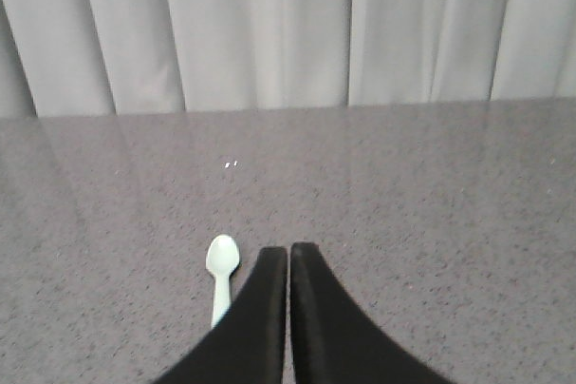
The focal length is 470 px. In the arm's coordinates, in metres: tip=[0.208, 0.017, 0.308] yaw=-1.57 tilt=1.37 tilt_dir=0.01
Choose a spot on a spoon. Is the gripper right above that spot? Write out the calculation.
Spoon: at (223, 253)
Spot straight below the gripper: below the picture
Error right in the picture ~ -0.068 m
Error up in the picture ~ 0.255 m
Picture right, in the arm's axes = (cos(yaw), sin(yaw)) = (cos(-1.57), sin(-1.57)) = (0.001, -1.000)
Picture up, in the arm's axes = (-sin(yaw), cos(yaw)) = (1.000, 0.001)
Move = error right * picture right + error up * picture up = -0.068 * (0.001, -1.000) + 0.255 * (1.000, 0.001) = (0.255, 0.068) m
Target = tip + move = (0.208, 0.017) + (0.255, 0.068) = (0.463, 0.085) m
Length of the move = sqrt(0.255**2 + 0.068**2) = 0.264 m
Lined up (within 0.02 m)? 0.264 >= 0.02, so no
